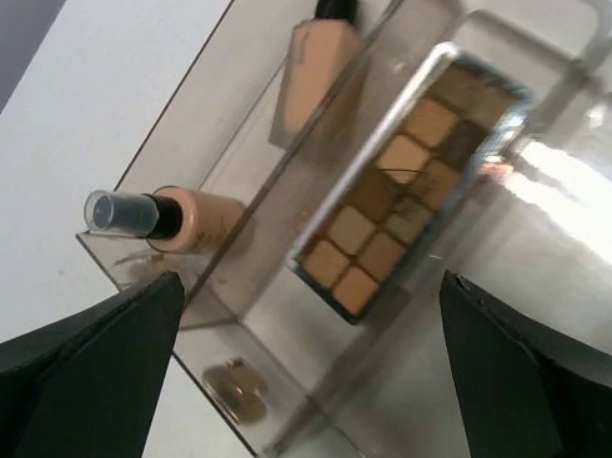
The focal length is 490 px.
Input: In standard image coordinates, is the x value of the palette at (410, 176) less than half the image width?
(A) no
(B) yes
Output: A
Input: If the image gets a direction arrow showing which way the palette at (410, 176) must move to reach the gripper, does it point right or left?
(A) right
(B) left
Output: B
